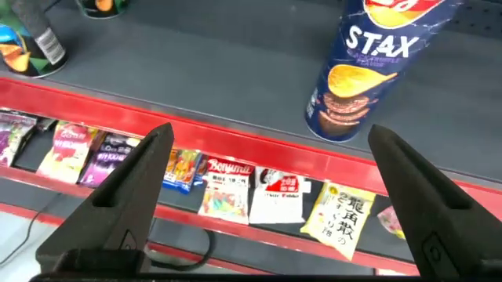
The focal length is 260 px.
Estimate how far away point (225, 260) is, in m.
0.957
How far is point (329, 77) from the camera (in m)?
0.228
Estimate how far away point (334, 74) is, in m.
0.221
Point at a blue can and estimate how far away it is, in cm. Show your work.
Pixel: (376, 63)
Edge pixels: (340, 27), (398, 75)
Span in the image = √((398 - 340)² + (75 - 27)²) = 75 px
True span ≈ 5.8 cm
Depth = focal length × true span / span in the image = 260 × 5.8 / 75 = 20.1 cm
